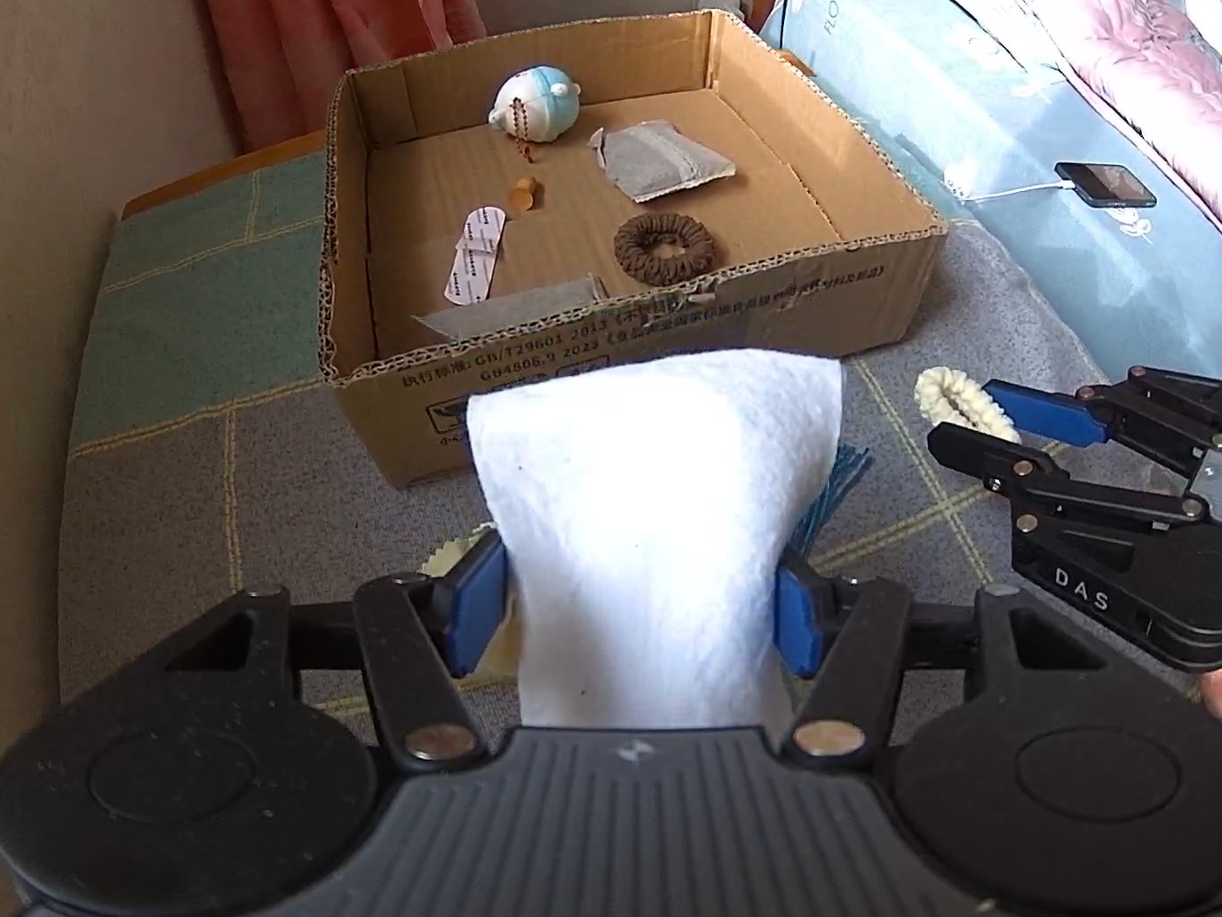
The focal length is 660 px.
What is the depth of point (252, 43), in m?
0.615
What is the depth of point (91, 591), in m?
0.219
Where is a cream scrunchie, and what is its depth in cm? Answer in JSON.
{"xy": [945, 396], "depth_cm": 23.9}
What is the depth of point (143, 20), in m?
0.414
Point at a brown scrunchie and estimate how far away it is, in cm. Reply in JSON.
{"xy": [639, 235], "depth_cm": 31.1}
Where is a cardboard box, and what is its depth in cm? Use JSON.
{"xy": [787, 291], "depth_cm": 24.4}
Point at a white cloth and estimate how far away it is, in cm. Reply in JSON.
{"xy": [649, 492], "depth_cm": 13.2}
